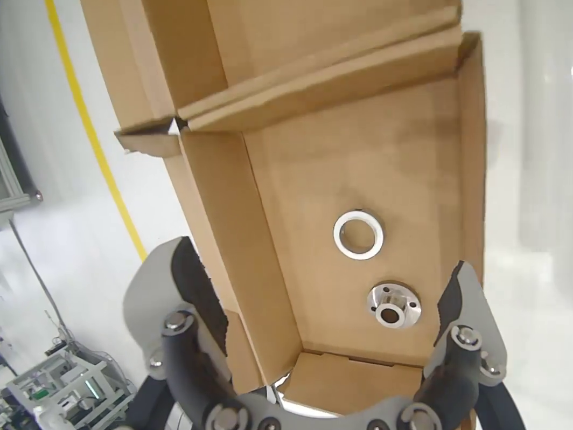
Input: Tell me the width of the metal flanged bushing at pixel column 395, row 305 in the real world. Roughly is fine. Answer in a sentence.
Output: I'd put it at 0.06 meters.
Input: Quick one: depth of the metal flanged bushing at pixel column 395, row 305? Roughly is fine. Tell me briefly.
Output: Around 0.25 meters.
